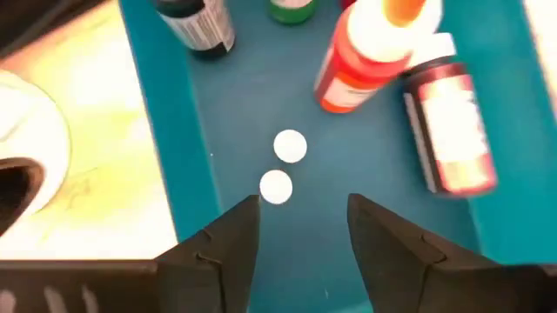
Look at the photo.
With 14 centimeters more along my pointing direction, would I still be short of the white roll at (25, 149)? No.
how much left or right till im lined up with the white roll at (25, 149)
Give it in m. Left by 0.18 meters.
